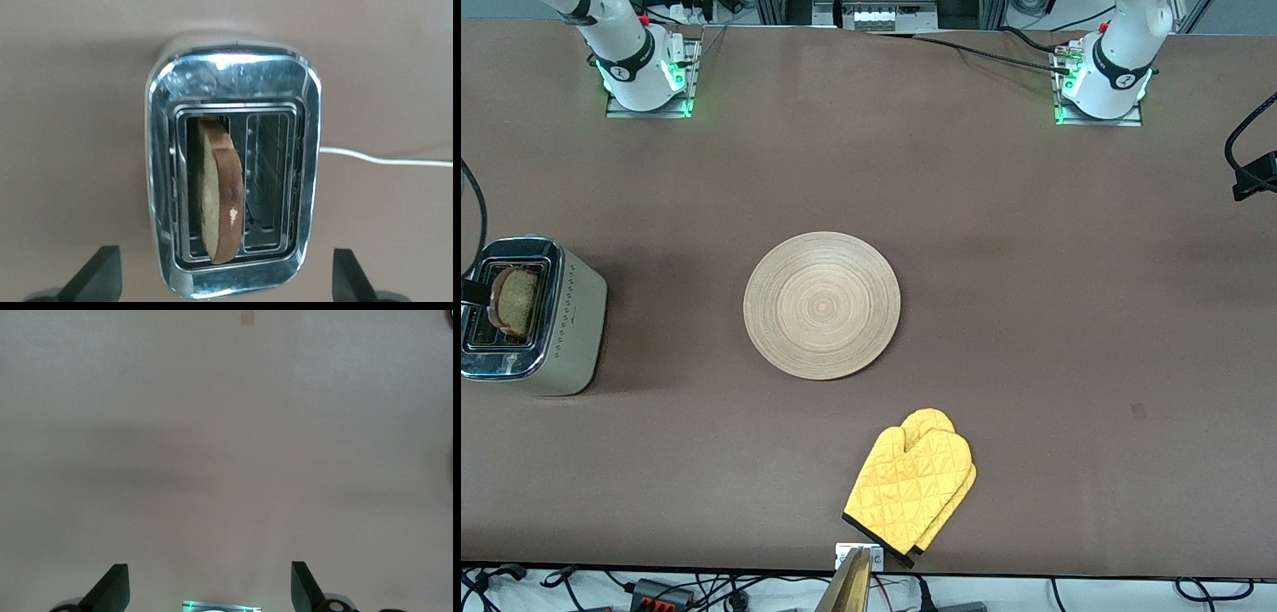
<question>How far does the bread at (223,213) sit to either side of the jaws in centimetres?</question>
<answer>left 1.1 cm</answer>
<question>How far does the toaster at (161,181) sit to either side of the jaws in centimetres?</question>
<answer>left 6.7 cm</answer>
<question>how far ahead along the gripper direction is the bread at (223,213)
Use centimetres.</question>
<answer>10.3 cm</answer>
<question>Looking down the gripper's axis, how far ahead of the tips is the toaster at (161,181) in centimetres?</question>
<answer>14.5 cm</answer>
